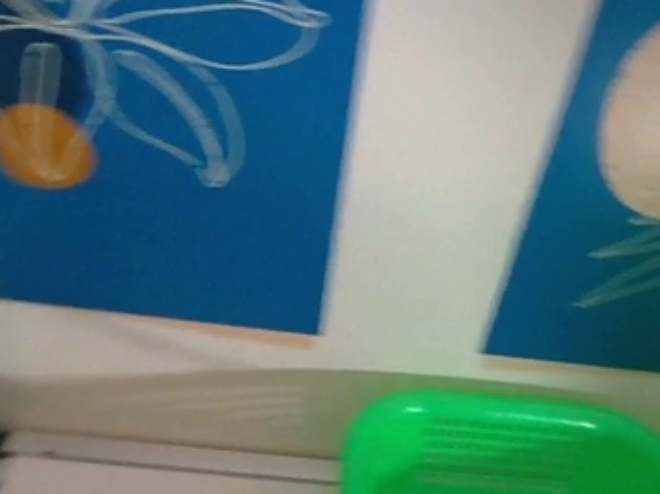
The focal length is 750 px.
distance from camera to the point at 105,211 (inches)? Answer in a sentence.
The point at 105,211 appears at a camera distance of 20.3 in.
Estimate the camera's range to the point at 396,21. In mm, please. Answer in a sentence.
From the lens, the point at 396,21 is about 424 mm away.
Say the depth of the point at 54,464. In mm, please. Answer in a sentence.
Relative to the camera, the point at 54,464 sits at a depth of 608 mm.
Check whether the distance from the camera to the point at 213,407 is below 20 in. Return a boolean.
False
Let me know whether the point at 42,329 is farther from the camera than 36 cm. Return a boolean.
True
